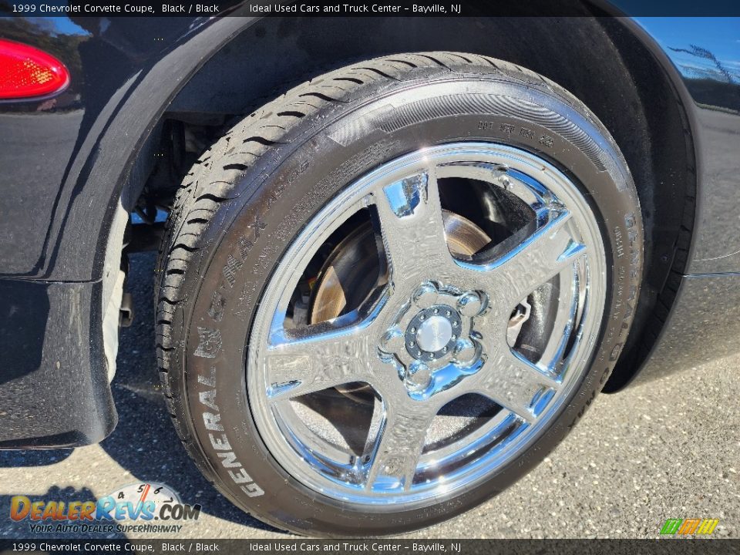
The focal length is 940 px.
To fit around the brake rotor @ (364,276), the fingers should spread 25 centimeters.
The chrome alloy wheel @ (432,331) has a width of 51 centimeters.
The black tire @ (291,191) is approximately 57 centimeters in width.
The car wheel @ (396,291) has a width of 64 centimeters.
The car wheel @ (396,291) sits 111 centimeters from the camera.
